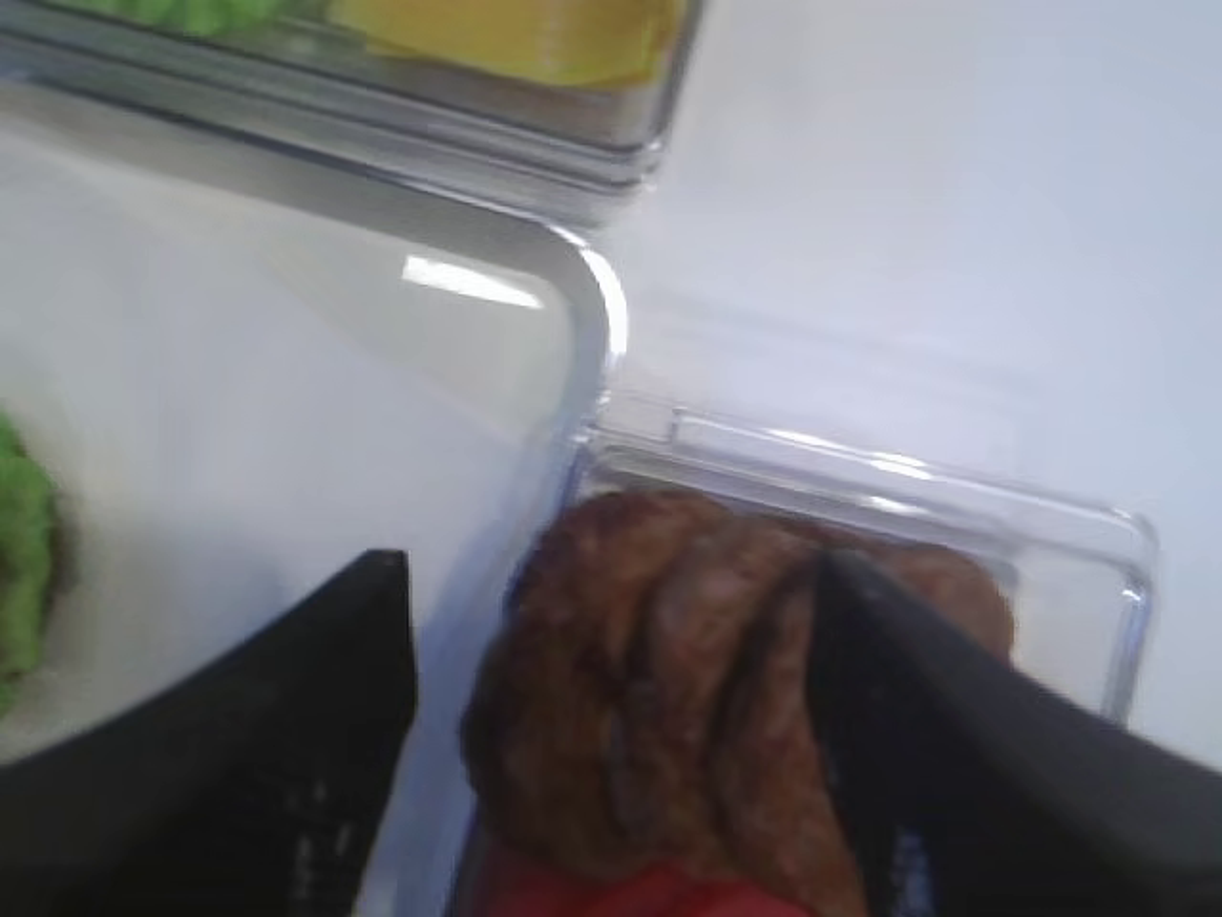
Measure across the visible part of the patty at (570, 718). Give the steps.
Real size ~ 7.7 cm
Edge pixels: (538, 856), (623, 493)
Size in the image = sqrt((623 - 538)**2 + (856 - 493)**2) = 373 px
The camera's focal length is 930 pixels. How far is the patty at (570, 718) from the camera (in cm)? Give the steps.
Depth = focal length * real size / size in the image = 930 * 7.7 / 373 = 19.2 cm
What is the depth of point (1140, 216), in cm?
25.9
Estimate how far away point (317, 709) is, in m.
0.088
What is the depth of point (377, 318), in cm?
25.2
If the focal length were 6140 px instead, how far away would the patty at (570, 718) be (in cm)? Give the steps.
Depth = focal length * real size / size in the image = 6140 * 7.7 / 373 = 126.8 cm
